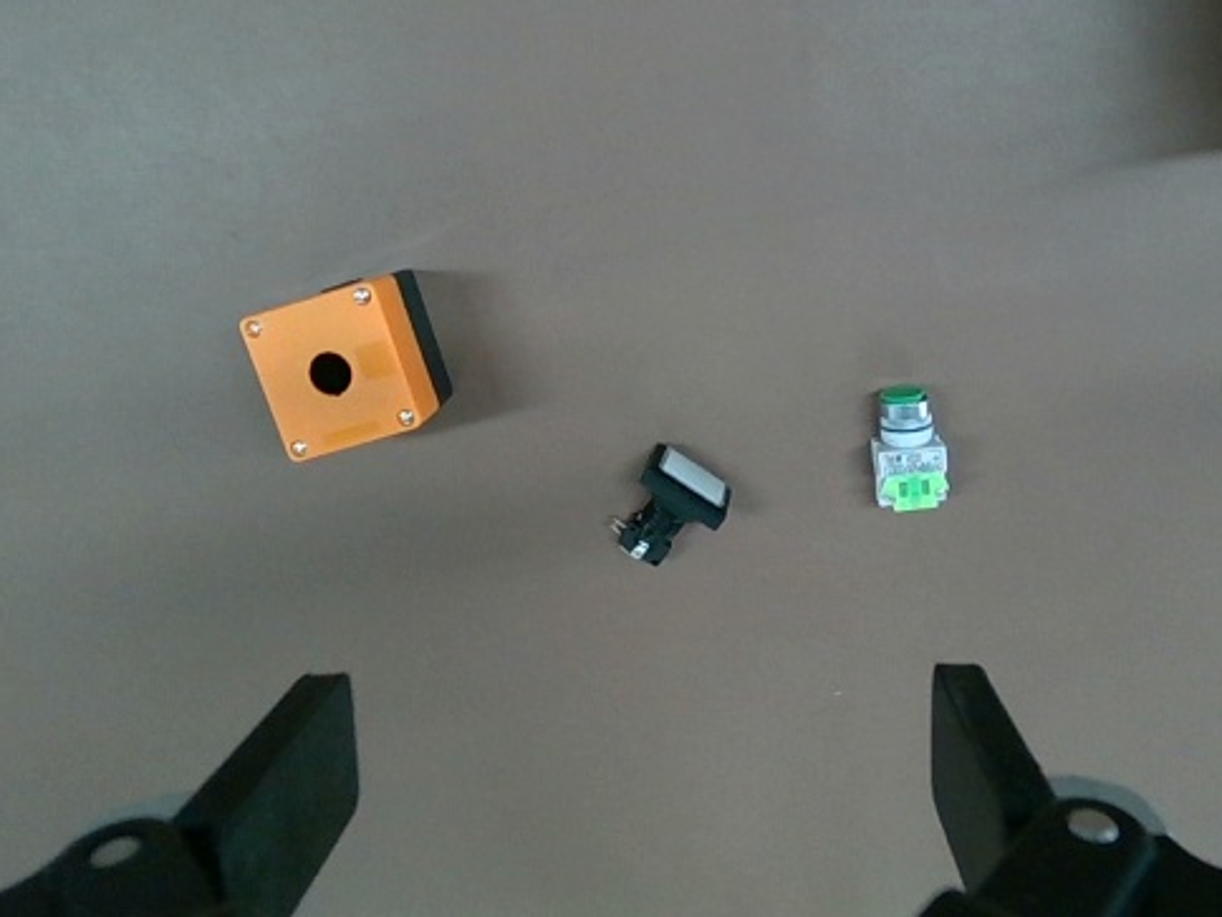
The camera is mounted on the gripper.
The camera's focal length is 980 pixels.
Prompt: Jaw opening for the orange box @ 347,362?
A) 1.9 centimetres
B) 4.1 centimetres
C) 0.9 centimetres
D) 8.6 centimetres
Response: D) 8.6 centimetres

Prompt: how far away is the orange box @ 347,362 from the camera in this shot
A) 83.3 centimetres
B) 47.6 centimetres
Response: B) 47.6 centimetres

